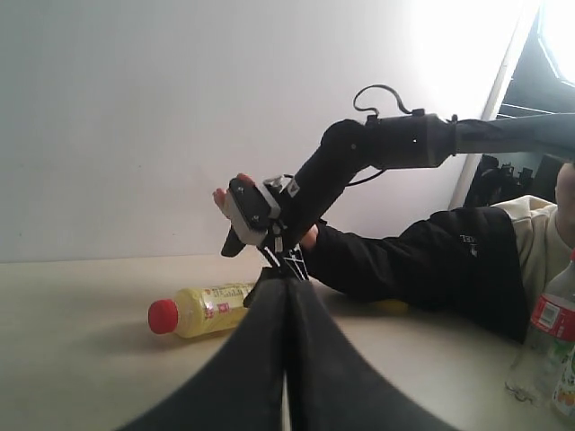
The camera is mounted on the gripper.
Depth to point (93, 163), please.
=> 27.1in
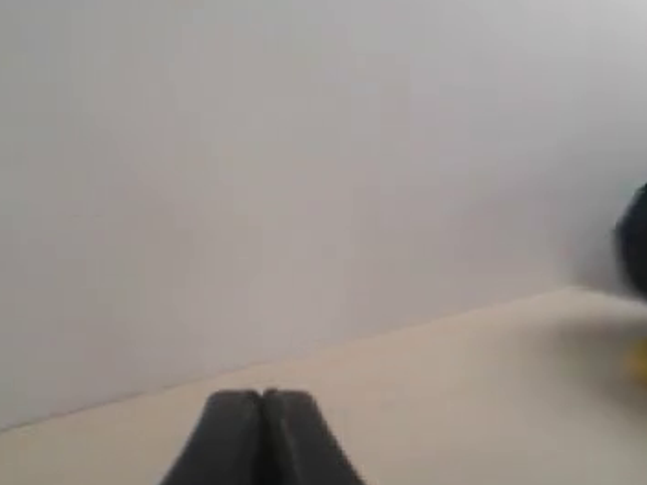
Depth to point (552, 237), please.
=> 41.6in
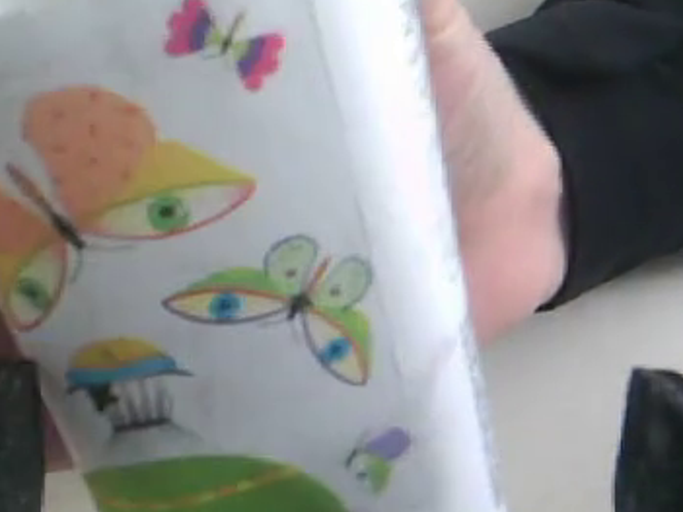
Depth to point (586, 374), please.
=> 12.7in
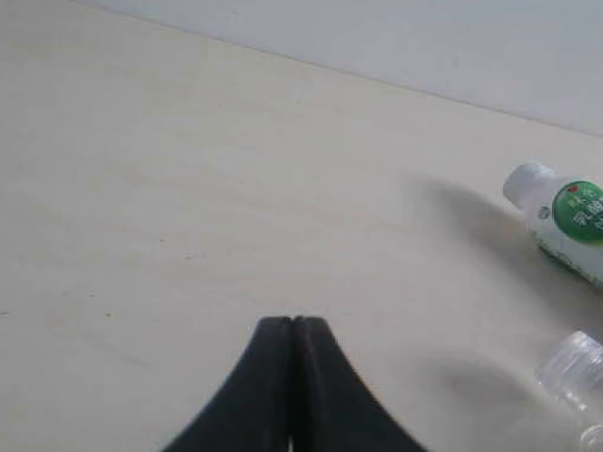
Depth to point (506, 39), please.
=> 25.9in
